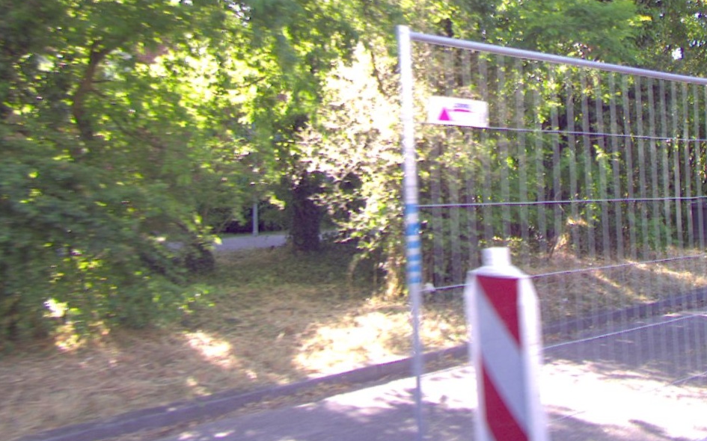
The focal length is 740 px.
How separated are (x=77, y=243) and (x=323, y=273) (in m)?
4.87

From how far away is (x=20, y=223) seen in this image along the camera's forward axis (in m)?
5.74

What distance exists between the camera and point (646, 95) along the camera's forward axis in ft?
38.4

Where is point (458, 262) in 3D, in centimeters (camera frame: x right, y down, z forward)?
(130, 50, 906)

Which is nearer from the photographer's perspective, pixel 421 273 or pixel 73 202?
pixel 73 202

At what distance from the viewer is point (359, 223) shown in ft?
28.5

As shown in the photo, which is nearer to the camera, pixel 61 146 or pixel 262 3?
pixel 262 3

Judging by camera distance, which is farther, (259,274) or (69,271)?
(259,274)

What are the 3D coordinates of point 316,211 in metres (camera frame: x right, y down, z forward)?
(-0.63, -0.17, 13.48)

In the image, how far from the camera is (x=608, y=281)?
913cm

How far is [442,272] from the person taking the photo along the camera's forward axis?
9.46 m

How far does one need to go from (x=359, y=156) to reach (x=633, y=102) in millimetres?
5333

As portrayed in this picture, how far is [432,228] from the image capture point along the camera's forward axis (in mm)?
8620

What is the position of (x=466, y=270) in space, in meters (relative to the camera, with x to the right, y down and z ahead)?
(1.42, 0.59, 9.20)

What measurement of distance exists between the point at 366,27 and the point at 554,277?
13.4 feet

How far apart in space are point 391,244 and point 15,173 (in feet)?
13.5

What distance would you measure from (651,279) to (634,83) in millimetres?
3427

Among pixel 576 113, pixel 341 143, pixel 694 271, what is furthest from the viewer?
pixel 576 113

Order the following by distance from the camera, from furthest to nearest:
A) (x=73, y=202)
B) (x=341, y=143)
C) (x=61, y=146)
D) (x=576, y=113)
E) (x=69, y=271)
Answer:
(x=576, y=113), (x=341, y=143), (x=61, y=146), (x=69, y=271), (x=73, y=202)

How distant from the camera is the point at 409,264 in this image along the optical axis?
329 inches

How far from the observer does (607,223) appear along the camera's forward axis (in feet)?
39.7

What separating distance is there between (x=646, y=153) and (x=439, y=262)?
5.18m

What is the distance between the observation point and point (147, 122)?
6.40 meters
